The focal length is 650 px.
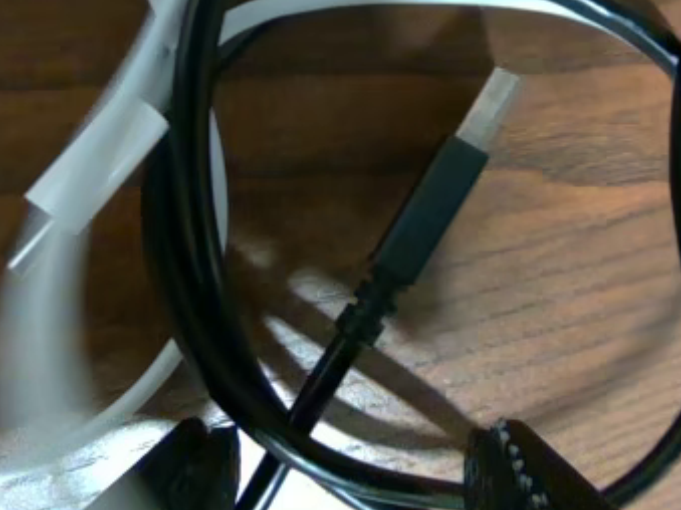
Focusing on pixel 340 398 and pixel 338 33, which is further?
pixel 340 398

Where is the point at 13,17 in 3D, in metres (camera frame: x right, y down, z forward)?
(-0.040, -0.029, 0.080)

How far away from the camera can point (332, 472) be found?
0.10 m

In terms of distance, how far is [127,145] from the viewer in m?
0.08

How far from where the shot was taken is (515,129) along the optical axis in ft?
0.34

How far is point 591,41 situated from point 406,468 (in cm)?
8.1

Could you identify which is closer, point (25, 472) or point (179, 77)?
point (179, 77)

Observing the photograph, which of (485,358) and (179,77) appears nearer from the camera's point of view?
(179,77)

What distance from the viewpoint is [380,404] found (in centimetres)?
11.5

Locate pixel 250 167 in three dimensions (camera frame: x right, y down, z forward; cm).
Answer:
(-1.3, -1.3, 9.4)

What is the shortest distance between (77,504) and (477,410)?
6.9 centimetres

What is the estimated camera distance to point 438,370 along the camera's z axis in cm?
11.6

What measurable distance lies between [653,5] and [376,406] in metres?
0.08

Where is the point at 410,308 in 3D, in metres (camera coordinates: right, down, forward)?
(0.012, 0.009, 0.110)

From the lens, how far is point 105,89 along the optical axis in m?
0.09

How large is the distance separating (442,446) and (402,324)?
2.8 centimetres

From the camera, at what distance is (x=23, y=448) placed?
99mm

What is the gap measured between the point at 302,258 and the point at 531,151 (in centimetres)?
4.2

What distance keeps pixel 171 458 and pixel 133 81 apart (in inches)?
1.88

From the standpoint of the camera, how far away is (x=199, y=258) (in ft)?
0.28

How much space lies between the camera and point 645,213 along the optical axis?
0.12m
